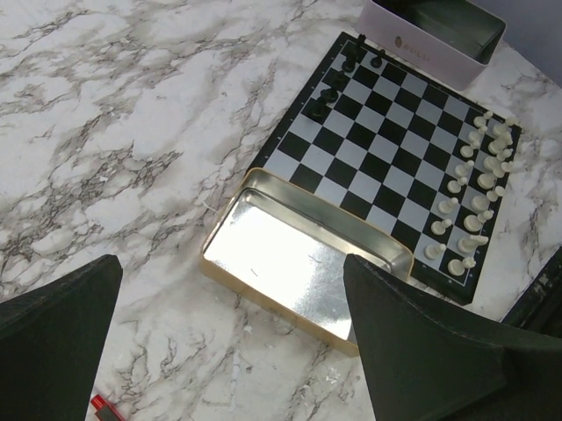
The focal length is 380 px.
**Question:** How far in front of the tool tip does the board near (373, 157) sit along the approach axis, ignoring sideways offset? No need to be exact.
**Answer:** 0.27 meters

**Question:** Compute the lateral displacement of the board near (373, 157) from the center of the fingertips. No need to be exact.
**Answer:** Right: 0.16 meters

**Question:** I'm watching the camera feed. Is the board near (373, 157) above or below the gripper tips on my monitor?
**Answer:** Above

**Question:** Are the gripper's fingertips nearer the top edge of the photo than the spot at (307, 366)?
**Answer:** Yes

